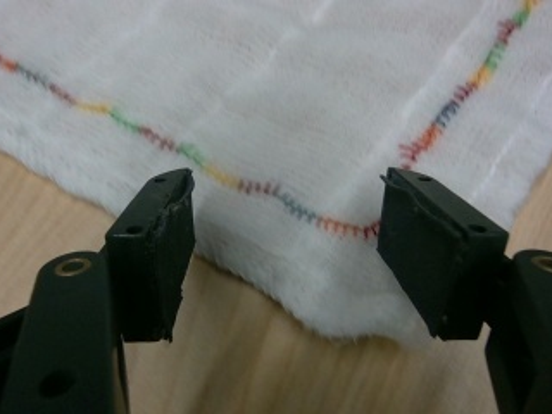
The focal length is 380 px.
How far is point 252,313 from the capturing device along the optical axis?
0.105 meters

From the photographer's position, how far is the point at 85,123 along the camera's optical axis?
124 mm

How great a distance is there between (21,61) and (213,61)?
0.070 metres

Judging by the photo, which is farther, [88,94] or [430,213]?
[88,94]

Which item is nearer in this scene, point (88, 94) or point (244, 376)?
point (244, 376)

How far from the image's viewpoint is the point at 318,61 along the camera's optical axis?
0.131 metres

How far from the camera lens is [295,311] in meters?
0.104

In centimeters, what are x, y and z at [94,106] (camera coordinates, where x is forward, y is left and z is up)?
(12.6, 6.3, 3.5)

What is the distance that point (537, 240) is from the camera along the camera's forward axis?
0.111 m

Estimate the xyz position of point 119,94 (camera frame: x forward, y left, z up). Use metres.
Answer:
(0.127, 0.054, 0.039)

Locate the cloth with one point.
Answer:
(285,95)

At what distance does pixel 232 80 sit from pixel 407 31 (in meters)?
0.065

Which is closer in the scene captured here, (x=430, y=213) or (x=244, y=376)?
(x=430, y=213)

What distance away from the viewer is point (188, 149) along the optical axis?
12.1cm

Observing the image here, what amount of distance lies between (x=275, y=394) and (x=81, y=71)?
0.124 meters

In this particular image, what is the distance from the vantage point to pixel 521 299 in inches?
2.50

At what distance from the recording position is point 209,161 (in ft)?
0.391
